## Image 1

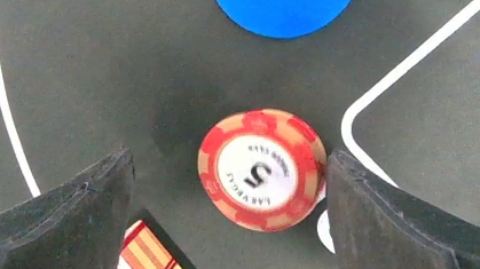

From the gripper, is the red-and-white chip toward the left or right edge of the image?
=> Right
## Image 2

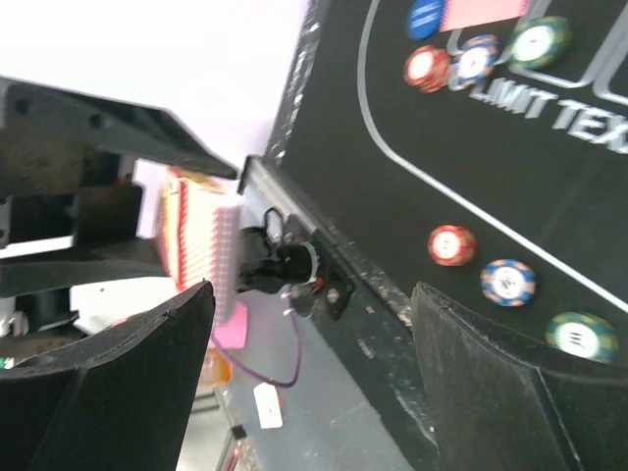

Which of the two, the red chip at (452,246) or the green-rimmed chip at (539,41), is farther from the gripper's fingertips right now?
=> The green-rimmed chip
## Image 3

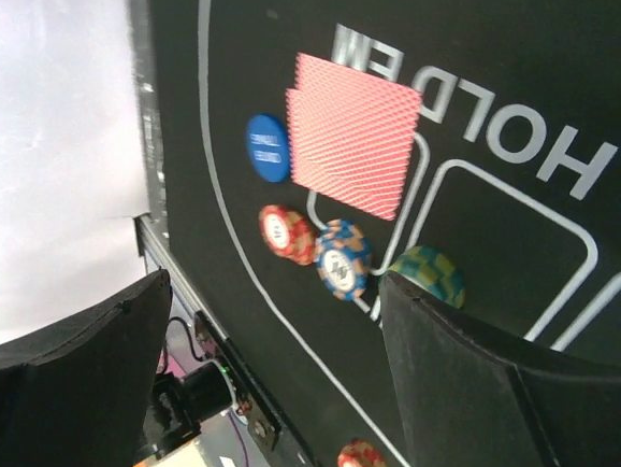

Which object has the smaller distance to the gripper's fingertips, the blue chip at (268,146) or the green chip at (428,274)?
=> The green chip
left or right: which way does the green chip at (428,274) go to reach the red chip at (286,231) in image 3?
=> Left
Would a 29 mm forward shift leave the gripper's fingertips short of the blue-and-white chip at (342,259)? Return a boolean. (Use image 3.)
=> True
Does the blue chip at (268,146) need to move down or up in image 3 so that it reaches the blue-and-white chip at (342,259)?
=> Down
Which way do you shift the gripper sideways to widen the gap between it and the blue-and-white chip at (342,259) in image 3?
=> Left
